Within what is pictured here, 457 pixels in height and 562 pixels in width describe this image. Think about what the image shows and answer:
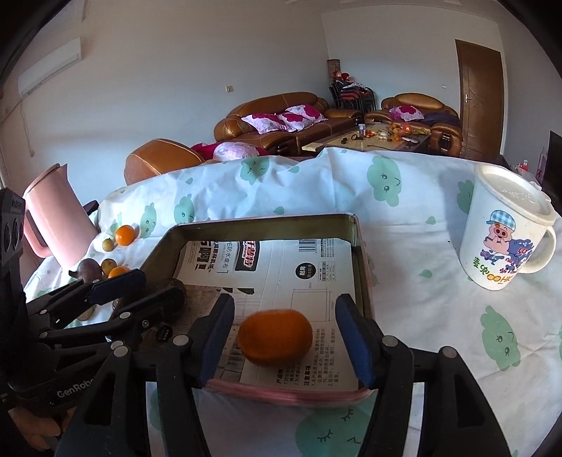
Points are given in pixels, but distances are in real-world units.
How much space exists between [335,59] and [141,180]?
4350mm

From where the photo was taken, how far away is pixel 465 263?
15.9 centimetres

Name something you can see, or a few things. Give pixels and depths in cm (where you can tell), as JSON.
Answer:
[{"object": "lidded cartoon-pig mug", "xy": [506, 232]}, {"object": "pink kettle", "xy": [56, 225]}, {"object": "large orange", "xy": [276, 336], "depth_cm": 12.0}]

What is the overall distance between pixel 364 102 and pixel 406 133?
86.64 inches

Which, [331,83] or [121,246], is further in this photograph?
[331,83]

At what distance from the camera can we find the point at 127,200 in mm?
339

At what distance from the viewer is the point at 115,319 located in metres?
0.085

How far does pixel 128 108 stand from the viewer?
1501mm

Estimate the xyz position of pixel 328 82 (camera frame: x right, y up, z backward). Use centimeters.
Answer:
(90.9, 323.4, -341.8)

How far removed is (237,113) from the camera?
2.304m

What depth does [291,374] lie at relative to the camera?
128mm

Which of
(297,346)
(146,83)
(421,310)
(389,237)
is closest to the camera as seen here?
(297,346)

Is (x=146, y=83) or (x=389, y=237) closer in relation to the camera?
(x=389, y=237)

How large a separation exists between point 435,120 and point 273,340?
11.781 feet

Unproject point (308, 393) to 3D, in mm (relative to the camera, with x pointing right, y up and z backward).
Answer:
(11, -70, -82)

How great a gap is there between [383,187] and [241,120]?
2479 mm

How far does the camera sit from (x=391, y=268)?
0.187m

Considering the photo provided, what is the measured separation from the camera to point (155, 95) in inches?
65.12
